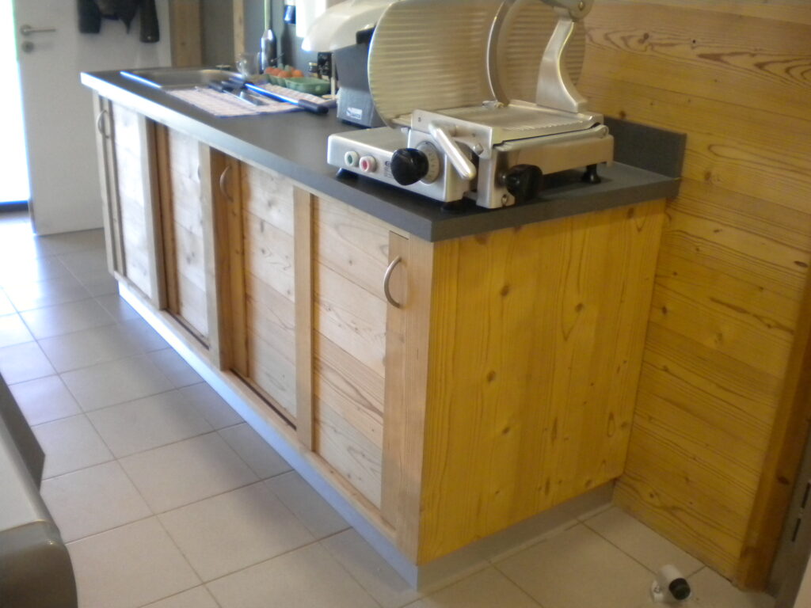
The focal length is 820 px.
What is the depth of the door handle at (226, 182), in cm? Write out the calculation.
Opposite edges: (229, 164), (230, 201)
Real span ≈ 10.5 cm
Span in the image = √((230 - 229)² + (201 - 164)²) = 37 px
Depth = focal length · real span / span in the image = 820 · 10.5 / 37 = 232.7 cm
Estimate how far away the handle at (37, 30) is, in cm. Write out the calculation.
Opposite edges: (18, 30), (56, 30)
Real span ≈ 17.3 cm
Span in the image = 56 - 18 = 38 px
Depth = focal length · real span / span in the image = 820 · 17.3 / 38 = 373.3 cm
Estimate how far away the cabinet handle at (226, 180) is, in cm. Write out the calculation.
Opposite edges: (228, 164), (229, 201)
Real span ≈ 10.5 cm
Span in the image = √((229 - 228)² + (201 - 164)²) = 37 px
Depth = focal length · real span / span in the image = 820 · 10.5 / 37 = 232.7 cm
